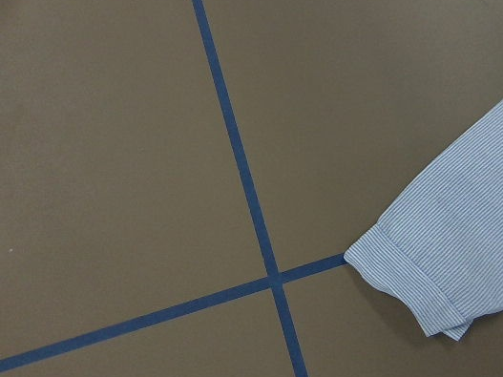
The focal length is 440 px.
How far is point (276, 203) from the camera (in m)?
0.398
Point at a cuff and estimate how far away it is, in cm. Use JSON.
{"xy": [383, 264], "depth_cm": 37.6}
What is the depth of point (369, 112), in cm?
41.9
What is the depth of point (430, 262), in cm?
37.5
